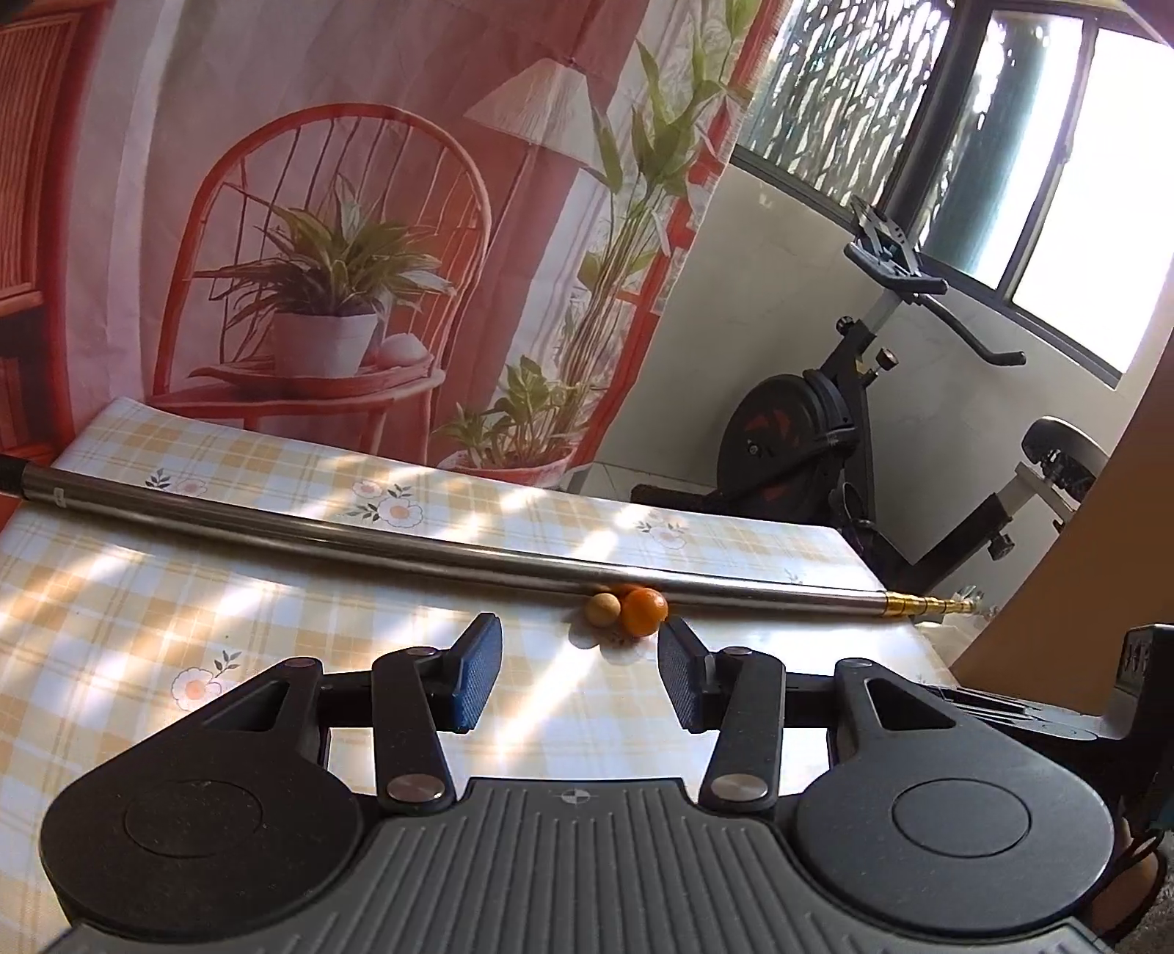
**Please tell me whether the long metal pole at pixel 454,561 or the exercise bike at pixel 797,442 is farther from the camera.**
The exercise bike

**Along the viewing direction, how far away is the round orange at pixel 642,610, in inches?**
15.6in

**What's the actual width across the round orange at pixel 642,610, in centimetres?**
3.6cm

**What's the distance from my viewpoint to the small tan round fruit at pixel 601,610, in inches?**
15.5in

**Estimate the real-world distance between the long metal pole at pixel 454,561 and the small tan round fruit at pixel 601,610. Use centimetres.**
11.1cm

